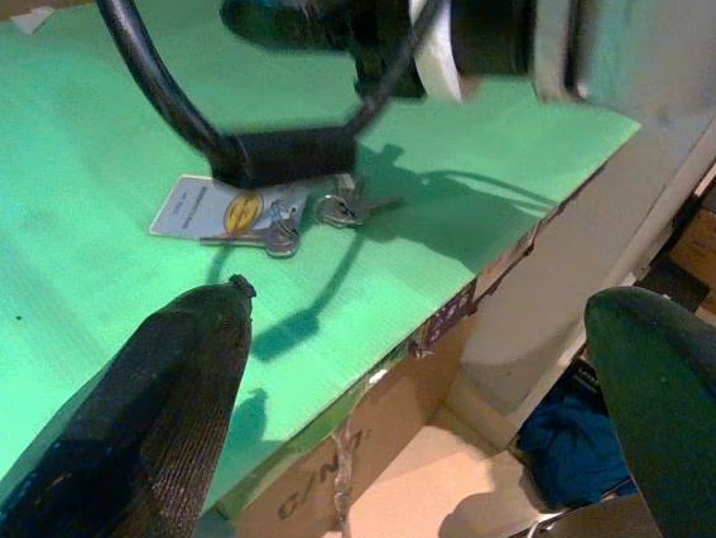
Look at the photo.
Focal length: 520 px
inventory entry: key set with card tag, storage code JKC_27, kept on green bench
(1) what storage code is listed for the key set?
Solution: JKC_27
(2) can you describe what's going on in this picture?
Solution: a camera view looks down past two dark gripper fingers at a green tabletop with a worn edge, where some keys lie beside a pale card. a blurry black device with a cable hangs over them. below the edge there's a brown box with lettering on it and some dark blue fabric off to the right.
(3) What's the range from the camera to the keys at (292, 224) in cm?
Solution: 30.5
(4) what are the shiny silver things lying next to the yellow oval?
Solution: they're metal keys.
(5) Judge whether the point at (542, 202) lies more than 22 cm away from the camera. Return a boolean.
Solution: True
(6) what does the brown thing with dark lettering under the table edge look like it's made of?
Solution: cardboard
